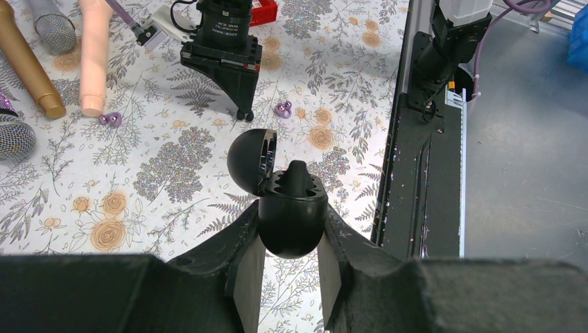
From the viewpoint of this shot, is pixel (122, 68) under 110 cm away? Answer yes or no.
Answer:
Yes.
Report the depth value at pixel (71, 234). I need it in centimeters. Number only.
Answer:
37
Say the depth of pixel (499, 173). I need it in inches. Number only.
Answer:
20
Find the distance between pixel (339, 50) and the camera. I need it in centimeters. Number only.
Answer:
57
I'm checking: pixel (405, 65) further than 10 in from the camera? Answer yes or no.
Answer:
Yes.
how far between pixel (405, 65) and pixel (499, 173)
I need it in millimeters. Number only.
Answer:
259
